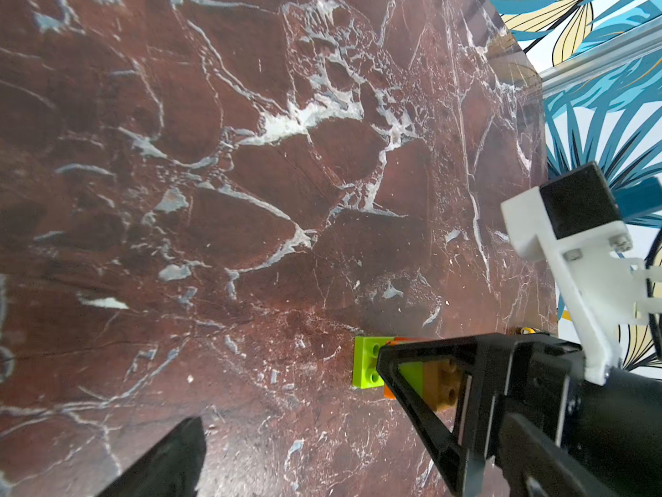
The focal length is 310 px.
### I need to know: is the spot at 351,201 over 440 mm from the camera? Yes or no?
No.

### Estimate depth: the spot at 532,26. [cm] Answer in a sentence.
The z-distance from the camera to the spot at 532,26 is 51 cm.

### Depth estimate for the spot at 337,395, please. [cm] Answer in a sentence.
In camera coordinates, the spot at 337,395 has a depth of 20 cm.

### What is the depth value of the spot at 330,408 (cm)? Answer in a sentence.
Looking through the camera, the spot at 330,408 is about 20 cm away.

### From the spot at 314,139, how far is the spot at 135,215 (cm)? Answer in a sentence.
Measured in 3D, the distance from the spot at 314,139 to the spot at 135,215 is 12 cm.

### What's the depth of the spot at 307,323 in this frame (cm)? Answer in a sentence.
The camera sees the spot at 307,323 at a depth of 19 cm.

